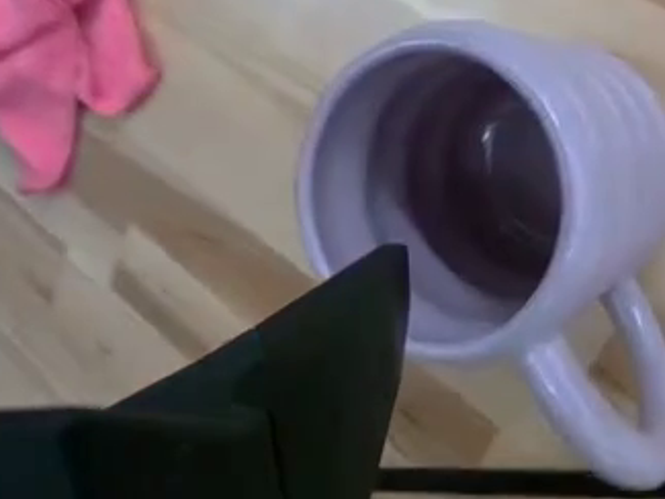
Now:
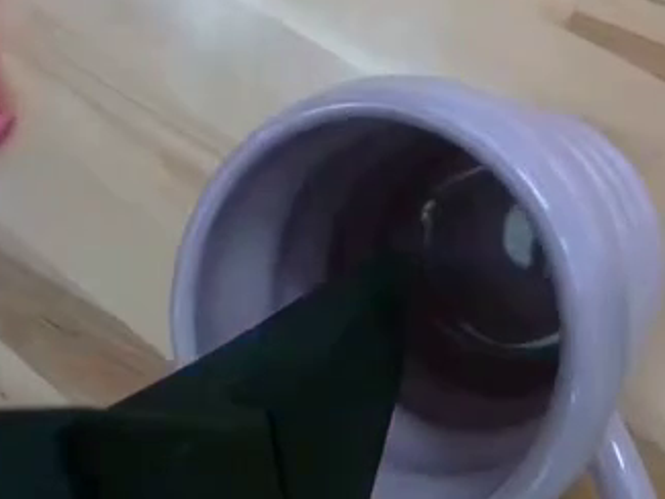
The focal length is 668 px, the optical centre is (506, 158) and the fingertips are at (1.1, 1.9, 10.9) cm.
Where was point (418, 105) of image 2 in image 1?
[464, 41]
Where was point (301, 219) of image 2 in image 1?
[384, 139]
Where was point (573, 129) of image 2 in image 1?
[597, 60]
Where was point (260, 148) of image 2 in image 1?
[346, 82]
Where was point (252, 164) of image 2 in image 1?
[341, 95]
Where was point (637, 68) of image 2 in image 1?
[659, 6]
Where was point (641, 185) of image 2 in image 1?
[659, 106]
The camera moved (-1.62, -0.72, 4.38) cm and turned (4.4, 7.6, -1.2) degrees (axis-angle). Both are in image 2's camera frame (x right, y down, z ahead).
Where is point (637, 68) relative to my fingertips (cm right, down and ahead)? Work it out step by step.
In image 1: (659, 6)
Lens distortion: small
With the camera's turn undone = (659, 6) rotated by (-4.4, -7.6, 1.2) degrees = (569, 64)
Disparity in x = 569 - 637 = -68 px
Pixels from centre = 569 - 506 = 63 px
Depth = (focal length · move right - pixels from centre · move ahead) / disparity = (668 · (-1.62) - 63 · 4.38) / (-68) = (-1082.16 - 275.94) / (-68) = -1358.1 / (-68) = 20.0 cm
Right of the camera = (x - centre x) · depth / focal length = (637 - 506) · 20.0 / 668 = 3.9 cm
Down from the camera = (y - centre y) · depth / focal length = (68 - 158) · 20.0 / 668 = -2.7 cm
From the fingertips = (right, down, depth) - fingertips = (3.9, -2.7, 20.0) - (1.1, 1.9, 10.9) = (2.8, -4.6, 9.1) cm
Between the fingers? no
